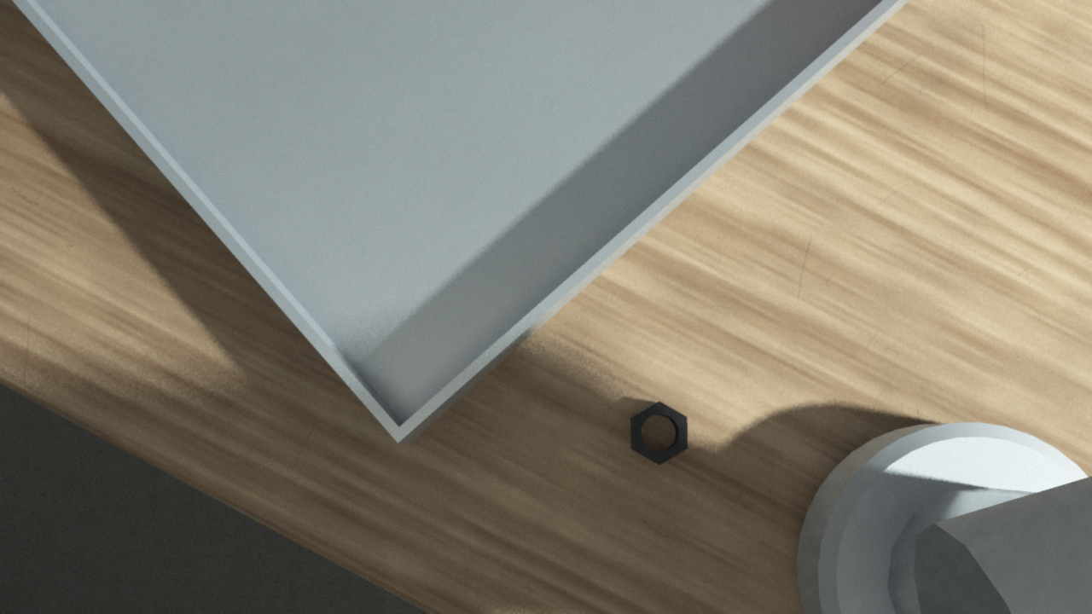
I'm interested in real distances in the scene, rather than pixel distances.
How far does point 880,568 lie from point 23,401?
83.1 centimetres

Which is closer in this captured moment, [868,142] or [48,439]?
[868,142]

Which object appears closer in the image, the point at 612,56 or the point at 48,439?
the point at 612,56

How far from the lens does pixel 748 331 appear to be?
364 mm

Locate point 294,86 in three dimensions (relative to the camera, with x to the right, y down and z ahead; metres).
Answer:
(-0.077, -0.068, 0.369)

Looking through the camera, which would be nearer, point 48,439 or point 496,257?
point 496,257

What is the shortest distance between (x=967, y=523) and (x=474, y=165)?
19.3cm

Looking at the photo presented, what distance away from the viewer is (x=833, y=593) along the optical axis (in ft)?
1.055

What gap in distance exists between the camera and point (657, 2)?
1.222 ft

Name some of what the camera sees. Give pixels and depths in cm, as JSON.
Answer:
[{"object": "nut", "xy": [678, 425], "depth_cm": 35.2}]

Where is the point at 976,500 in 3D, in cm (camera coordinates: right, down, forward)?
(10.6, 4.8, 29.8)

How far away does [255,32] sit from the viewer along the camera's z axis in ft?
1.216

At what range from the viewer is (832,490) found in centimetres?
33.8

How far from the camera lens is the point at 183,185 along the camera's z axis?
1.114ft

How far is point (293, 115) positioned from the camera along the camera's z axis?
368 mm

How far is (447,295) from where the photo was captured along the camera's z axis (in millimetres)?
362

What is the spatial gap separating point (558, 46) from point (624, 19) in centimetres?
2.2

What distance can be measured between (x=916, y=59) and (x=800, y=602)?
0.170m
